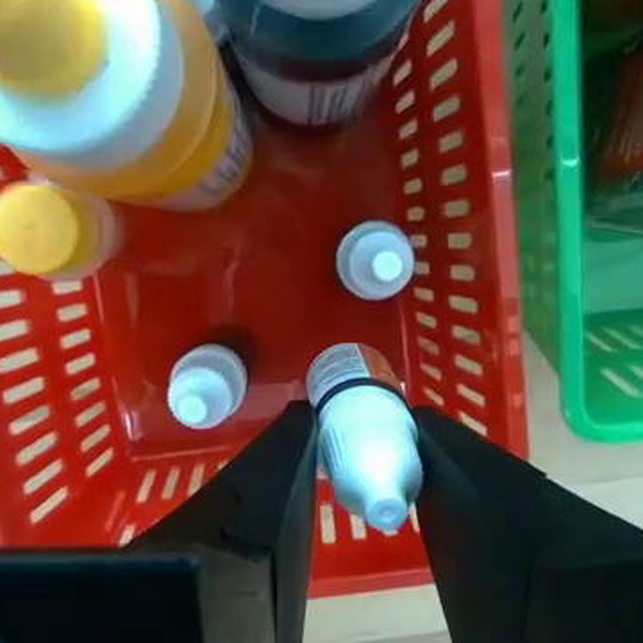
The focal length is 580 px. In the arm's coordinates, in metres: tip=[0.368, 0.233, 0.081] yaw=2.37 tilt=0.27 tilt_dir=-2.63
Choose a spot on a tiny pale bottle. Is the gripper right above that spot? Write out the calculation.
Tiny pale bottle: at (363, 445)
Going straight down, the gripper lands at: (363, 428)
Gap right in the picture: about -0.004 m
Gap up in the picture: about 0.003 m
Picture right, in the arm's axes = (cos(yaw), sin(yaw)) = (cos(2.37), sin(2.37)) = (-0.717, 0.697)
Picture up, in the arm's axes = (-sin(yaw), cos(yaw)) = (-0.697, -0.717)
Move = gap right * picture right + gap up * picture up = -0.004 * (-0.717, 0.697) + 0.003 * (-0.697, -0.717) = (0.001, -0.005) m
Target = tip + move = (0.368, 0.233) + (0.001, -0.005) = (0.369, 0.228) m
Distance to move = sqrt(0.001^2 + (-0.005)^2) = 0.005 m
Lined up (within 0.02 m)? 0.005 < 0.02, so yes
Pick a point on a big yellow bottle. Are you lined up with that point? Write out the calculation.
Big yellow bottle: at (109, 90)
Going straight down, the gripper lands at: (363, 428)
Gap right in the picture: about -0.036 m
Gap up in the picture: about 0.050 m
Picture right, in the arm's axes = (cos(yaw), sin(yaw)) = (cos(2.37), sin(2.37)) = (-0.717, 0.697)
Picture up, in the arm's axes = (-sin(yaw), cos(yaw)) = (-0.697, -0.717)
Move = gap right * picture right + gap up * picture up = -0.036 * (-0.717, 0.697) + 0.050 * (-0.697, -0.717) = (-0.009, -0.061) m
Target = tip + move = (0.368, 0.233) + (-0.009, -0.061) = (0.359, 0.172) m
Distance to move = sqrt((-0.009)^2 + (-0.061)^2) = 0.062 m
Lined up (within 0.02 m)? 0.062 >= 0.02, so no
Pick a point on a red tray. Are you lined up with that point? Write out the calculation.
Red tray: at (20, 358)
Going straight down, the gripper lands at: (363, 428)
Gap right in the picture: about -0.073 m
Gap up in the picture: about 0.011 m
Picture right, in the arm's axes = (cos(yaw), sin(yaw)) = (cos(2.37), sin(2.37)) = (-0.717, 0.697)
Picture up, in the arm's axes = (-sin(yaw), cos(yaw)) = (-0.697, -0.717)
Move = gap right * picture right + gap up * picture up = -0.073 * (-0.717, 0.697) + 0.011 * (-0.697, -0.717) = (0.045, -0.059) m
Target = tip + move = (0.368, 0.233) + (0.045, -0.059) = (0.413, 0.174) m
Distance to move = sqrt(0.045^2 + (-0.059)^2) = 0.074 m
Lined up (within 0.02 m)? 0.074 >= 0.02, so no
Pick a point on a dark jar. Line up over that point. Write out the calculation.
Dark jar: at (313, 52)
Going straight down, the gripper lands at: (363, 428)
Gap right in the picture: about -0.010 m
Gap up in the picture: about 0.062 m
Picture right, in the arm's axes = (cos(yaw), sin(yaw)) = (cos(2.37), sin(2.37)) = (-0.717, 0.697)
Picture up, in the arm's axes = (-sin(yaw), cos(yaw)) = (-0.697, -0.717)
Move = gap right * picture right + gap up * picture up = -0.010 * (-0.717, 0.697) + 0.062 * (-0.697, -0.717) = (-0.036, -0.051) m
Target = tip + move = (0.368, 0.233) + (-0.036, -0.051) = (0.332, 0.182) m
Distance to move = sqrt((-0.036)^2 + (-0.051)^2) = 0.062 m
Lined up before moving (within 0.02 m)? 0.062 >= 0.02, so no
